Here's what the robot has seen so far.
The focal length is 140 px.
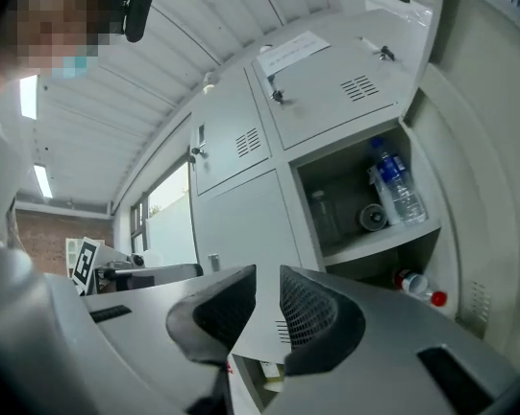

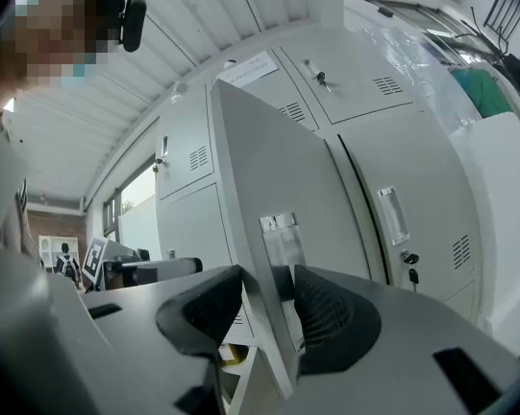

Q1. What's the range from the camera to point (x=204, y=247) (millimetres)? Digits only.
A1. 376

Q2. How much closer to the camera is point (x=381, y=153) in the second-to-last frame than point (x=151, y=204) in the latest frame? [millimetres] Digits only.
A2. 1461

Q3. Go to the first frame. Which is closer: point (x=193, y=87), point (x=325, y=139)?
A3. point (x=325, y=139)

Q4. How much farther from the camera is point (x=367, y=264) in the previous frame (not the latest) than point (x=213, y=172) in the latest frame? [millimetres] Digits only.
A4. 77

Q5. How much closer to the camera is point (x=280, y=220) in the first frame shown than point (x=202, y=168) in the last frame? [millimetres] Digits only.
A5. 118

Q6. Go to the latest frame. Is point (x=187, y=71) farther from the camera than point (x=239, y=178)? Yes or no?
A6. yes

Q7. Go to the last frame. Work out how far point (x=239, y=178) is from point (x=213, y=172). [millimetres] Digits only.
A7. 314

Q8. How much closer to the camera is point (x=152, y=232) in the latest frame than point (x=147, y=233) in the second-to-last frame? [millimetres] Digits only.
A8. 672

